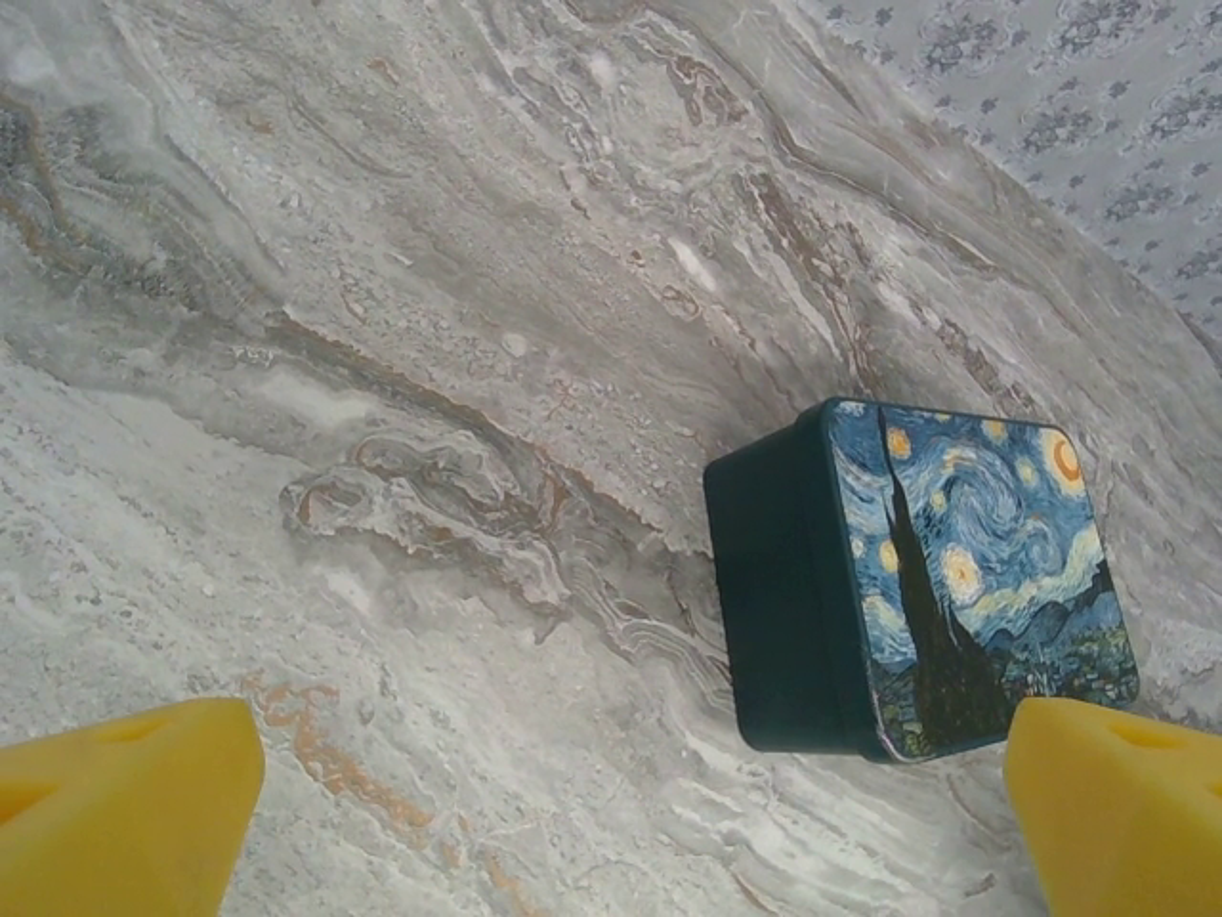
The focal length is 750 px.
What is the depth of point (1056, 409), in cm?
51.7
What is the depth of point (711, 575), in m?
0.317
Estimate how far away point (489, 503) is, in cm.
27.4
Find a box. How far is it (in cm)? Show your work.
Position in the image: (913, 581)
Endpoints: (875, 404), (950, 754)
Apparent size = √((950 − 875)² + (754 − 404)²) = 358 px
Actual size ≈ 12.6 cm
Distance = focal length × actual size ÷ apparent size = 750 × 12.6 ÷ 358 = 26.4 cm
